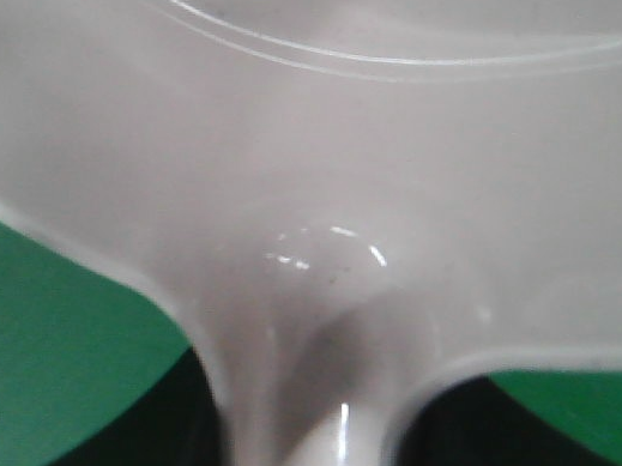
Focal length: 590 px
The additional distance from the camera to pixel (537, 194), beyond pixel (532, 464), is 4.2 cm.
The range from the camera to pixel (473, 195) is 11.1 cm.
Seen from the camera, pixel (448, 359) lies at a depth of 9.5 cm.
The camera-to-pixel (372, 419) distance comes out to 9.3 cm.
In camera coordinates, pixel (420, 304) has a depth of 10.1 cm.
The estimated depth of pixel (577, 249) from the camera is 10.7 cm.
